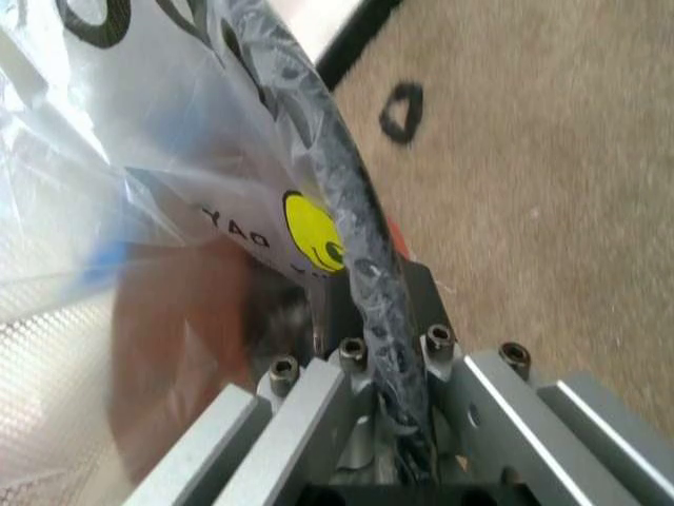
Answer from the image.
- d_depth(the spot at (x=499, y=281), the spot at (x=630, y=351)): 0.07 m
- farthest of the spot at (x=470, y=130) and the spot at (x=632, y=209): The spot at (x=470, y=130)
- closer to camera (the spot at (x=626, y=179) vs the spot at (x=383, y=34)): The spot at (x=626, y=179)
